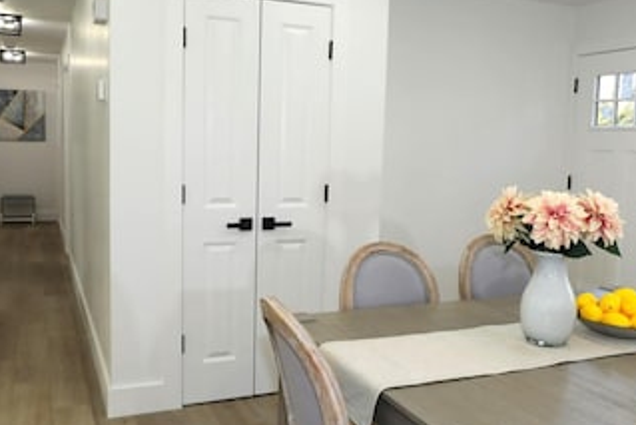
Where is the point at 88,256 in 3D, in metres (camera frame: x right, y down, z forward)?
(-1.56, 0.30, 4.45)

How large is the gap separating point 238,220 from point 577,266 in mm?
2918

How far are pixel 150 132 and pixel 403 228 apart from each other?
213 cm

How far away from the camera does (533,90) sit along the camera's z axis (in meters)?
4.95

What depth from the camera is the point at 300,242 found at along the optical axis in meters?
3.49

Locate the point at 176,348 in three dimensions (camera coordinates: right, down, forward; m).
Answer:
(-0.71, 0.67, 3.26)

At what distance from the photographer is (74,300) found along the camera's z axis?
5.31 m

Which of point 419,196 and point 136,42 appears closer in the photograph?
point 136,42

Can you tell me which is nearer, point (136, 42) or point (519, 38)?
point (136, 42)

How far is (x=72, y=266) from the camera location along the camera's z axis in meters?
6.17

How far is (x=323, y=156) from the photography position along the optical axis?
3.49m

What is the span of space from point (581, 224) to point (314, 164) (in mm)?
1792

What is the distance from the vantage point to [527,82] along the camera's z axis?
4.92 meters

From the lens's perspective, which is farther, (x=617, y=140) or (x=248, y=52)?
(x=617, y=140)

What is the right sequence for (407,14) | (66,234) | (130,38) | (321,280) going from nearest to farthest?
(130,38)
(321,280)
(407,14)
(66,234)

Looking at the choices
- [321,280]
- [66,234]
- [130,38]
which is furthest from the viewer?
[66,234]

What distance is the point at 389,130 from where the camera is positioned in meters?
4.55

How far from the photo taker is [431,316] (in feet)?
7.73

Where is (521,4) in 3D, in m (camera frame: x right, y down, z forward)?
(1.49, -1.52, 4.82)

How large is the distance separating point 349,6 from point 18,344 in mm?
2927

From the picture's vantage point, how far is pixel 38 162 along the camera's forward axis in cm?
964

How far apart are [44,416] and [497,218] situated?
7.83 feet

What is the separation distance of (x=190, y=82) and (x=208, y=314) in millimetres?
1155
